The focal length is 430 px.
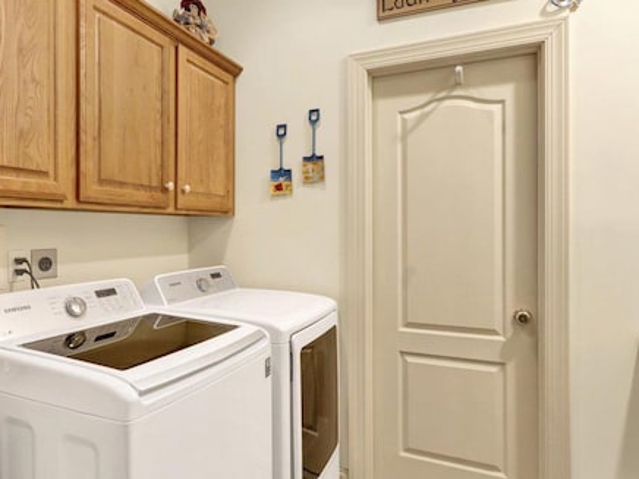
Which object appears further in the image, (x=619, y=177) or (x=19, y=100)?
(x=619, y=177)

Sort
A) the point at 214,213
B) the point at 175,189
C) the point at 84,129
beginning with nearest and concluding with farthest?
the point at 84,129, the point at 175,189, the point at 214,213

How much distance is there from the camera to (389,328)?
2.12 m

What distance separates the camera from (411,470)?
2.12 metres

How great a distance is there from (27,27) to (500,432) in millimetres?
2326

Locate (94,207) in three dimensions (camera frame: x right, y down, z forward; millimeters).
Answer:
(-773, -110, 1388)

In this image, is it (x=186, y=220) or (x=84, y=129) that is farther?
(x=186, y=220)

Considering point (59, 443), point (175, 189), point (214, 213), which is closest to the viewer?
point (59, 443)

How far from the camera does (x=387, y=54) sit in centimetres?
197

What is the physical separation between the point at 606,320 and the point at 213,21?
7.48 feet

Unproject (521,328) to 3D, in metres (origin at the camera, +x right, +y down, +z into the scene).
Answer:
(0.84, 0.38, 1.97)

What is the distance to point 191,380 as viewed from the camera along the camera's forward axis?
0.98 m

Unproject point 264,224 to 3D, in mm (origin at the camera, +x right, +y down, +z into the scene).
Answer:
(-292, -78, 2204)

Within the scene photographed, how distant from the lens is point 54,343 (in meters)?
1.08

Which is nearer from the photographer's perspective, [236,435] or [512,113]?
[236,435]

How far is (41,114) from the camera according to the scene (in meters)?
1.15

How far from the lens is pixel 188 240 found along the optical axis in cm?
235

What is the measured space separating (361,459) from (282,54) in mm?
2001

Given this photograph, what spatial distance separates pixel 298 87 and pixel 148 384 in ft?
5.46

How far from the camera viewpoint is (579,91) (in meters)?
1.79

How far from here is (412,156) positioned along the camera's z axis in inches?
81.0

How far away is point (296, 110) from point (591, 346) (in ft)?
5.23

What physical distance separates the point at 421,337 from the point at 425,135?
93cm
